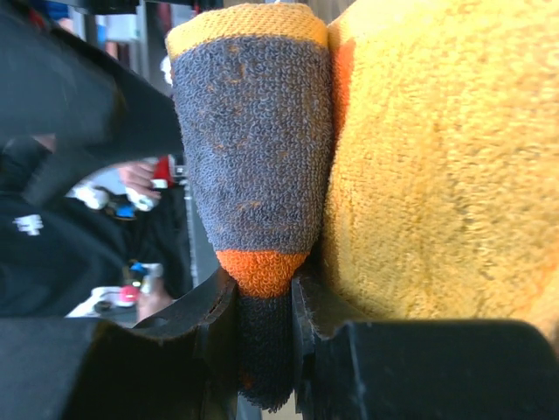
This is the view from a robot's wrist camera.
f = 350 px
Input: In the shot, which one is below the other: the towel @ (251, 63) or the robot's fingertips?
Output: the robot's fingertips
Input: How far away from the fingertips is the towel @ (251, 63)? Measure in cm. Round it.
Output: 8
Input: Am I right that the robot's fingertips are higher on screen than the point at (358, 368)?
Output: yes
